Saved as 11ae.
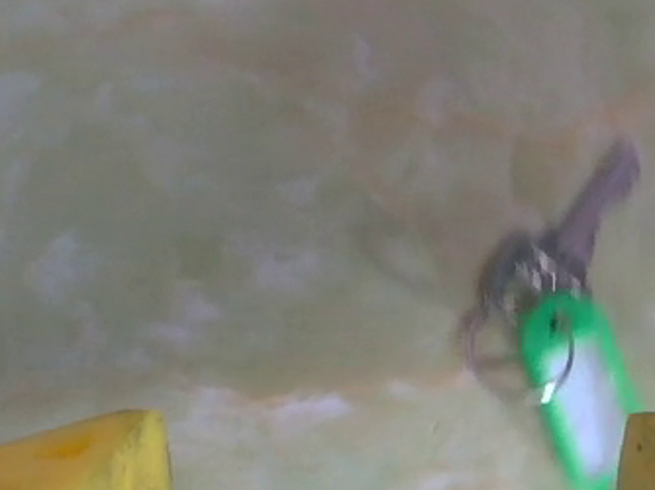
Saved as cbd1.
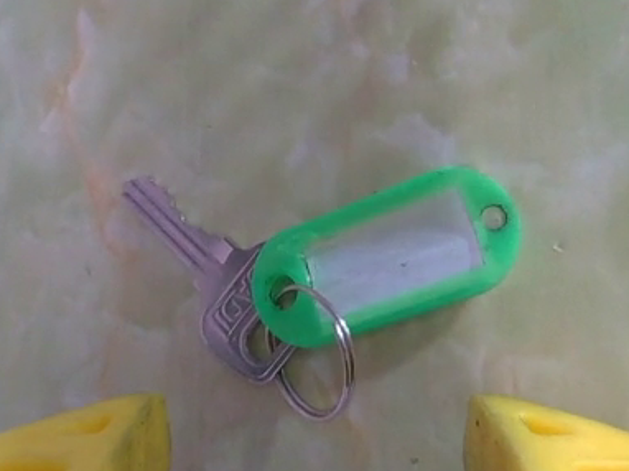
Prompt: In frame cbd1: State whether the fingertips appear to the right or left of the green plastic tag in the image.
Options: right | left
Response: left

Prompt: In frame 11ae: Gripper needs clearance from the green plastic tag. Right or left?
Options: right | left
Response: left

